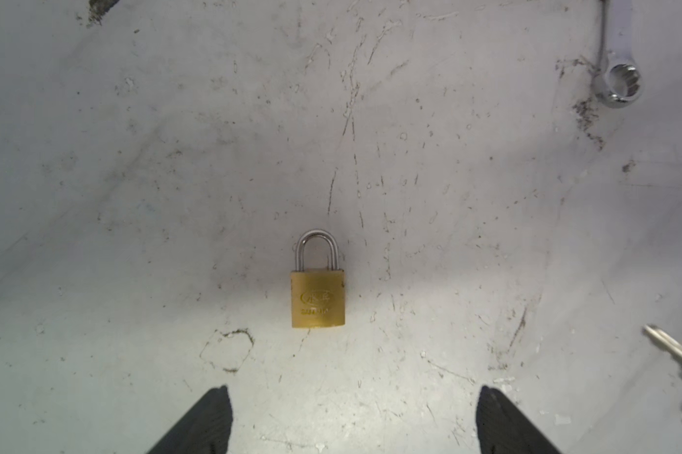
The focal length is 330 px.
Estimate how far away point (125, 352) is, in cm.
15.3
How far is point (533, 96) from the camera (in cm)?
17.3
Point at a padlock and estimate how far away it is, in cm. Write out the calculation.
Pixel: (317, 286)
Endpoints: (290, 279), (344, 277)
Apparent size = sqrt((344 - 290)^2 + (279 - 277)^2) = 54 px
Physical size: about 2.4 cm
Depth = focal length * physical size / apparent size = 330 * 2.4 / 54 = 14.7 cm
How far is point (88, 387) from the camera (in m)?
0.151
